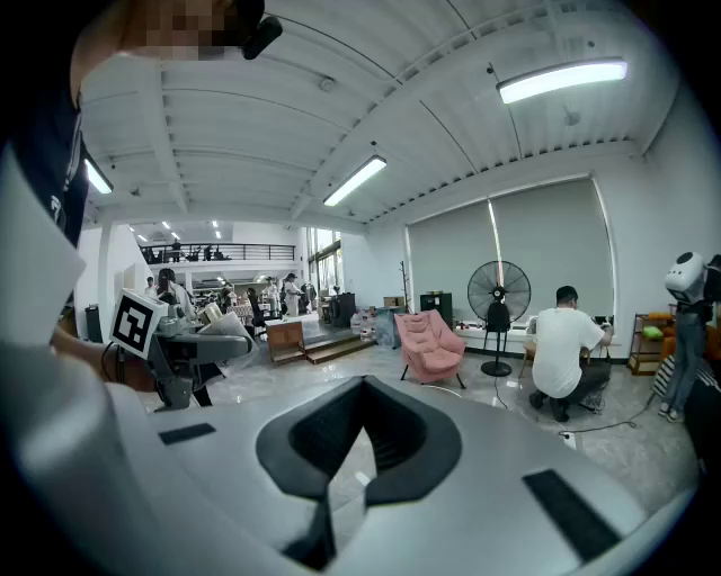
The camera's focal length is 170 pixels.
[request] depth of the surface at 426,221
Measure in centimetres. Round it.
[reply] The surface at 426,221 sits about 331 cm away.
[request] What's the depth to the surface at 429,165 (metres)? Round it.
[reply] About 2.07 m.
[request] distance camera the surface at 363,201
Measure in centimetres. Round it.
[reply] Around 314 cm.
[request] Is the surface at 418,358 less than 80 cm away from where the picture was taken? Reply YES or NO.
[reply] NO
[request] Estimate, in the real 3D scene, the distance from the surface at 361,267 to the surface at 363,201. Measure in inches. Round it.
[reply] Estimated: 76 in.
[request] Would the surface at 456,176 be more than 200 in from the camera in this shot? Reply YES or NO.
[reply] NO
